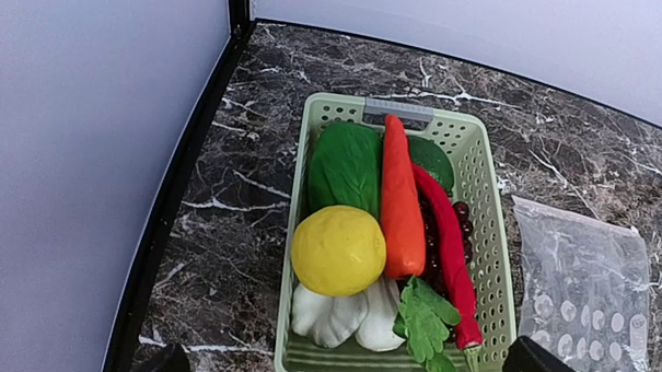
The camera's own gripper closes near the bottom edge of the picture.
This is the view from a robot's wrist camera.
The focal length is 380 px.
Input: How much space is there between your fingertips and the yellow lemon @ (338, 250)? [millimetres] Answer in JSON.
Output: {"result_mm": 182}
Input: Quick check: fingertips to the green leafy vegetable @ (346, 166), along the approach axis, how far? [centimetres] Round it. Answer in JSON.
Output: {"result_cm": 28}
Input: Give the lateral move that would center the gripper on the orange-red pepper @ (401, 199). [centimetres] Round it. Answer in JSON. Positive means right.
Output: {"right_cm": 5}
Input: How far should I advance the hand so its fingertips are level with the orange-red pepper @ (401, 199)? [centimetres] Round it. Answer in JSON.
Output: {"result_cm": 23}
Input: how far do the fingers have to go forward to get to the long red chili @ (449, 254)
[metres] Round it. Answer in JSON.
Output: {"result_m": 0.20}
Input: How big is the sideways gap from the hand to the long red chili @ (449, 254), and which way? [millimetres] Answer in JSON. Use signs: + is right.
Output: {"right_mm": 95}
